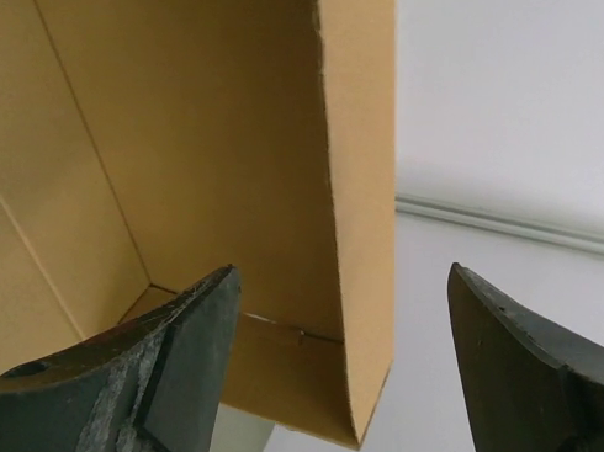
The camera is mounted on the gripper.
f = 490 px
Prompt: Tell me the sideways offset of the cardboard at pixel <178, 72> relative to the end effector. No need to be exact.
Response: 8 cm left

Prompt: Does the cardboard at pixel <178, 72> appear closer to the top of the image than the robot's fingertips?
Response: yes

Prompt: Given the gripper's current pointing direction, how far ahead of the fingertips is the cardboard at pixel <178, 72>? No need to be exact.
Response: about 11 cm

